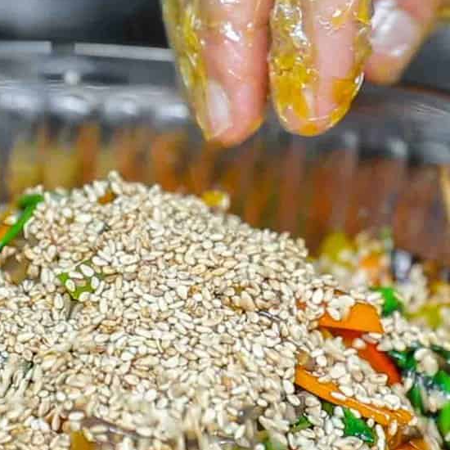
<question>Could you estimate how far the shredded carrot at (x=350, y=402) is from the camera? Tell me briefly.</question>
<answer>The shredded carrot at (x=350, y=402) is at a depth of 16.4 inches.</answer>
